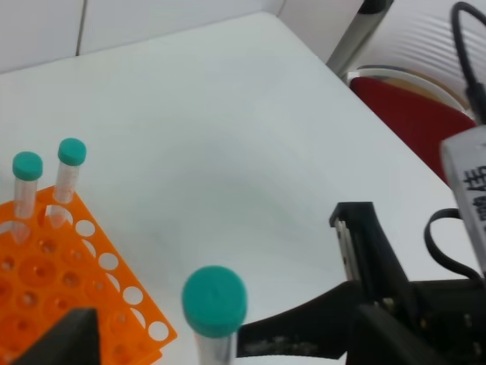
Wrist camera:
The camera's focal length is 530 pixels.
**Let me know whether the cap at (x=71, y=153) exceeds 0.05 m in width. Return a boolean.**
False

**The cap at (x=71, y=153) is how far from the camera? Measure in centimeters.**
Approximately 38.6 cm

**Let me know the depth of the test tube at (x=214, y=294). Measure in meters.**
Approximately 0.159 m

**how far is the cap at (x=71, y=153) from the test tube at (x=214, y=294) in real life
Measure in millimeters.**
Approximately 258 mm

